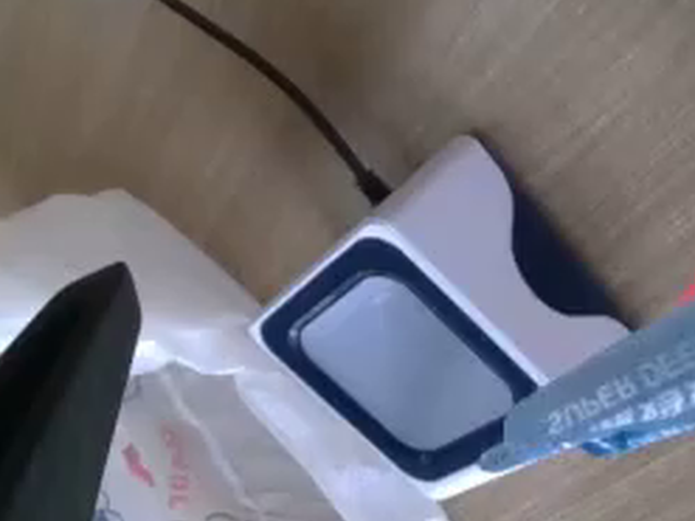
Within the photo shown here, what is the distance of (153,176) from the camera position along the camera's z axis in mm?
405

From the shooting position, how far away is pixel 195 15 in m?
0.343

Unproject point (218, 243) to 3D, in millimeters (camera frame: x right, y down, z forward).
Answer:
(-54, -7, 400)

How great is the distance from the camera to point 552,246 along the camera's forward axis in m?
0.300

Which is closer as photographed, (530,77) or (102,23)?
(530,77)

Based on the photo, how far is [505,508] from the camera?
1.212 ft

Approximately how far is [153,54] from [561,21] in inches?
6.82

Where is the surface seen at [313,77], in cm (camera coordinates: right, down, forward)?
(-1.1, -6.3, 33.0)

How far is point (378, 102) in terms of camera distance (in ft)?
1.043

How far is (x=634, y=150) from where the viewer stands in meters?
0.268

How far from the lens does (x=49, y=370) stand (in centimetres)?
10.2

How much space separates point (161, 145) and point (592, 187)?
0.190 metres

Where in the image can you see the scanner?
(400, 356)

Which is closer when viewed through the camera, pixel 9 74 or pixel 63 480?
pixel 63 480

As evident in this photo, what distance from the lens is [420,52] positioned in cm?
29.9

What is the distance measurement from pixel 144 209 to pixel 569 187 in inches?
8.10

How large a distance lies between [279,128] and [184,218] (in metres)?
0.078
